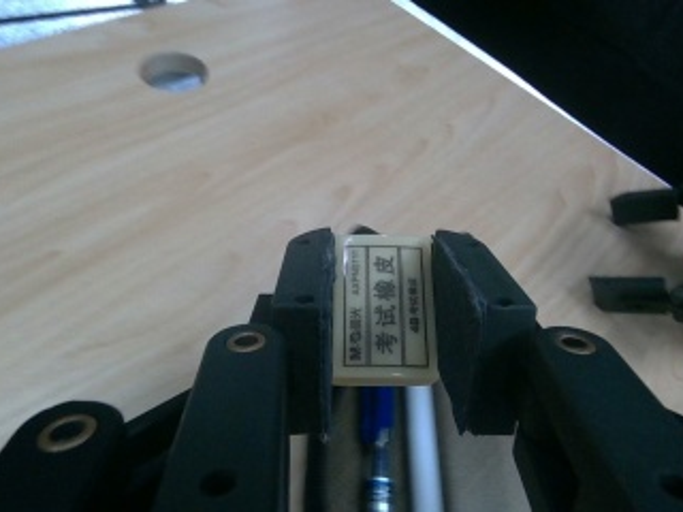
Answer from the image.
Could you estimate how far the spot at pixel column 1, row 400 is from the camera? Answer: Around 0.202 meters
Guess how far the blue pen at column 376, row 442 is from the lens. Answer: Around 0.215 meters
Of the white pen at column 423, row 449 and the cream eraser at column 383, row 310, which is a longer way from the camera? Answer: The white pen
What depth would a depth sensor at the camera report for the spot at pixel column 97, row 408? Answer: Around 0.061 meters
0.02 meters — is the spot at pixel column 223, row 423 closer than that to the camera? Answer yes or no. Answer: No
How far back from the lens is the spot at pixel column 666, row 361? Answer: Around 0.276 meters
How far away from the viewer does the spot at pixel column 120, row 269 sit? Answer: Around 0.249 meters
